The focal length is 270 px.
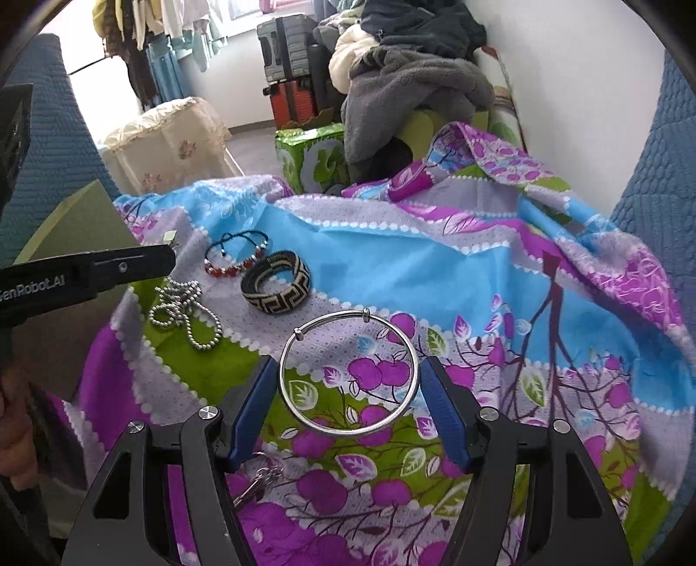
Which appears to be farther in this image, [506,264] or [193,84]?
[193,84]

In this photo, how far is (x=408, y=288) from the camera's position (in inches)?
6.88

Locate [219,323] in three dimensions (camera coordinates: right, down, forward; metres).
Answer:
(-0.087, 0.023, 0.169)

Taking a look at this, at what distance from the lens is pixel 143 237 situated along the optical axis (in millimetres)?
262

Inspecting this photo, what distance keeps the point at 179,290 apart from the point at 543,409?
273 millimetres

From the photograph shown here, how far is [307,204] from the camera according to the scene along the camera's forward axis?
250 millimetres

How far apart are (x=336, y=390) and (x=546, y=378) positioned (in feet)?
0.446

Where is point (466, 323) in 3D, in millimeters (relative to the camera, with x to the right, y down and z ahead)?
(77, 21, 157)

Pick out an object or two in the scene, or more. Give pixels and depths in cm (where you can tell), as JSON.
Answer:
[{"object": "floral cloth", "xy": [435, 261], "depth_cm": 18.5}, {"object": "thin silver bangle", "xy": [348, 375]}, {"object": "small metal clasp", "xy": [261, 479], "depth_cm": 10.9}, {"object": "bead chain", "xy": [182, 313]}]

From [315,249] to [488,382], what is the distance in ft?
0.502

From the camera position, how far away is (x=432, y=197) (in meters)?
0.379

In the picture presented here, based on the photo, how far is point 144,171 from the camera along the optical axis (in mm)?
422

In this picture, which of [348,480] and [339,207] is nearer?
[348,480]

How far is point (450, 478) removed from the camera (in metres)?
0.099

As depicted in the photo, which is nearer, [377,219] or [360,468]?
[360,468]

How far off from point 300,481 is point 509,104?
76.7 centimetres

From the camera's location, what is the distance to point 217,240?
0.216 meters

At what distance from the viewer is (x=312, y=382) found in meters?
0.144
